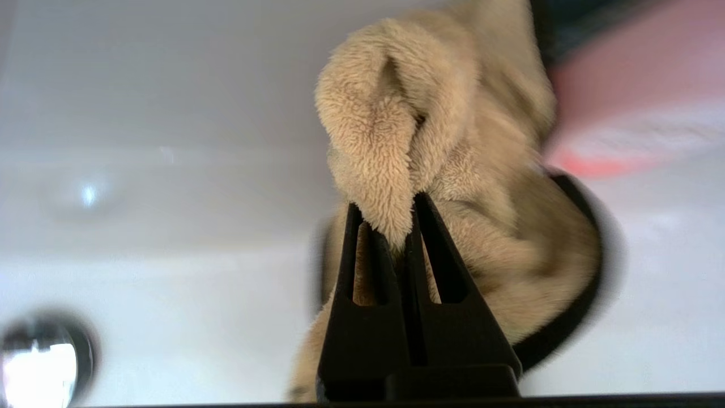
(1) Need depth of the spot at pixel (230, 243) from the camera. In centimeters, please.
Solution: 26 centimeters
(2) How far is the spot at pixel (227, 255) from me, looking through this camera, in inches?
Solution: 10 inches
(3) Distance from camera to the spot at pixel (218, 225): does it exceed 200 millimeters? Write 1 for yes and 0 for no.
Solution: 1
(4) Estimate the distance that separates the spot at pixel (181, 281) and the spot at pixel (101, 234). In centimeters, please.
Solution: 7 centimeters
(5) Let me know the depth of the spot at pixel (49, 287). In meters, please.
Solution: 0.25 meters
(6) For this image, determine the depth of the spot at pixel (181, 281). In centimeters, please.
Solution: 26 centimeters
